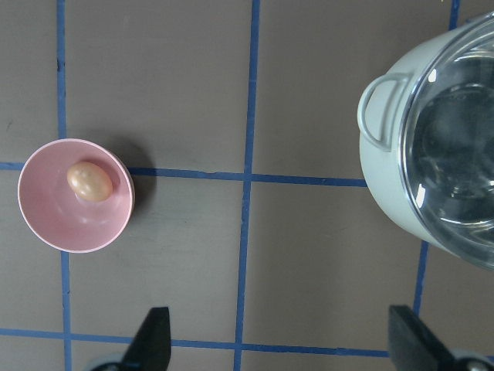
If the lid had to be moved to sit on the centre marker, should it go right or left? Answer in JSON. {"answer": "left"}
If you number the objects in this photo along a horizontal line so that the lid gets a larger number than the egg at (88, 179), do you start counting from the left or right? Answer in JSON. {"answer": "left"}
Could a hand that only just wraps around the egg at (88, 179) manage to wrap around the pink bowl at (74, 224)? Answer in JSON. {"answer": "no"}
